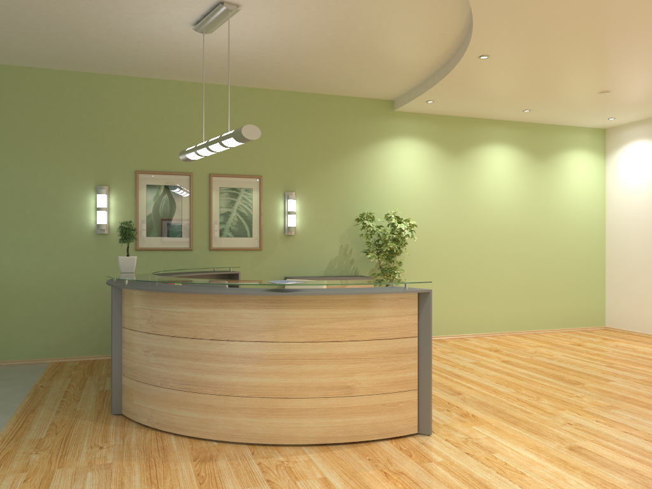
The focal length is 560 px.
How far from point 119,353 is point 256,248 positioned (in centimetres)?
309

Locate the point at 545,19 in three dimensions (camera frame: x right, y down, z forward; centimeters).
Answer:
(190, -194, 487)

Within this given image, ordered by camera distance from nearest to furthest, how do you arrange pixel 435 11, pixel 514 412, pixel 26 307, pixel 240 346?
1. pixel 240 346
2. pixel 514 412
3. pixel 435 11
4. pixel 26 307

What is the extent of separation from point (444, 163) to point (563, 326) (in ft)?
11.0

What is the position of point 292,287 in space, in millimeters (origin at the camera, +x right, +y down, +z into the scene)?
(-342, 440, 5782)

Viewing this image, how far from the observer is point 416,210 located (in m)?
8.29

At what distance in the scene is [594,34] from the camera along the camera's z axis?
5.20m

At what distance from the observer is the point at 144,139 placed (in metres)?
7.07

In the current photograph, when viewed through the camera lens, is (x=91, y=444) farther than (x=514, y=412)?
No

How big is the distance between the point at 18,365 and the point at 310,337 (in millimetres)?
4443

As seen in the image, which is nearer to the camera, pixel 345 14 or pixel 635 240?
pixel 345 14

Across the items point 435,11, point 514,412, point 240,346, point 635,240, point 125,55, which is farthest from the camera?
point 635,240

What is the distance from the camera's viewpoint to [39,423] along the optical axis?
14.6ft

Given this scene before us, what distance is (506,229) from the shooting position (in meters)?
8.80

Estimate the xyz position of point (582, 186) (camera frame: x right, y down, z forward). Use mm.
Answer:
(4224, -947, 9282)

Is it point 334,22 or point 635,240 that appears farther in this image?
point 635,240

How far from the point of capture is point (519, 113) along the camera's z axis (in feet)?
27.4

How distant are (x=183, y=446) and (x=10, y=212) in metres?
4.19

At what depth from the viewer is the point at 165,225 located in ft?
23.5

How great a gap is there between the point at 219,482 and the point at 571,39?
489cm

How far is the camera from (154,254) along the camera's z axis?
7112mm

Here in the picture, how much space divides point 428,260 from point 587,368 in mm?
2705

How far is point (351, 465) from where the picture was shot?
11.8 feet
